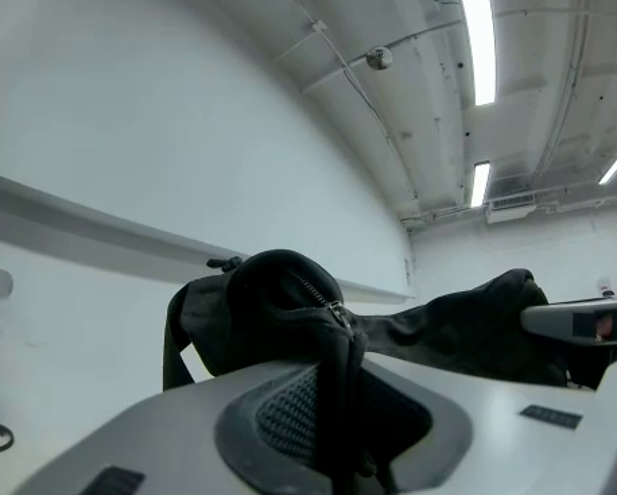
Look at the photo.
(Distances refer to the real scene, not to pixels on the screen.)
**Can you measure the spot at (359, 159) to the spot at (278, 234)?**
1.79 meters

**In this picture, how far from the camera is the spot at (263, 192)?**
That's 1.02 meters.

**Camera-to-spot at (359, 159) range?**
Around 2.32 meters.

**Guess how far the spot at (294, 184) is from the lens.**
1.24 meters from the camera.

**From the camera's viewpoint, is the spot at (377, 193) closer in than the spot at (278, 234)?**
No

**What depth does the camera see the spot at (423, 262) at?**
3.81 meters or so.

**How far away does the spot at (252, 95) sit from the point where this was shot?**
Somewhere near 1.06 meters.

**For the log: distance between the spot at (263, 192) and the spot at (423, 262)?**
About 3.87 meters, straight-line.

